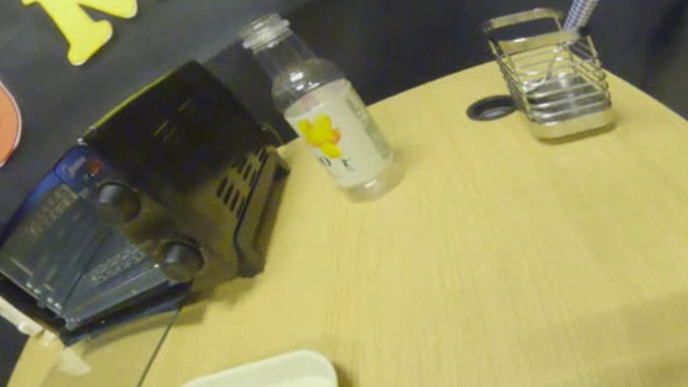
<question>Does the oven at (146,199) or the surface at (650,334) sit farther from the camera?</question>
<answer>The oven at (146,199)</answer>
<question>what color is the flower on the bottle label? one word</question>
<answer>Yellow</answer>
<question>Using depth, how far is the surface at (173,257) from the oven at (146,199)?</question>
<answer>6.1 cm</answer>
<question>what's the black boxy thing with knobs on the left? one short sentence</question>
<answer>It's a toaster oven.</answer>
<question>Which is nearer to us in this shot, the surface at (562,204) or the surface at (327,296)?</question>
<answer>The surface at (562,204)</answer>
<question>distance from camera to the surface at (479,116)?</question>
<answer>36.8 cm</answer>
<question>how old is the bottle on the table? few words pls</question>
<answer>Can't tell from the photo.</answer>
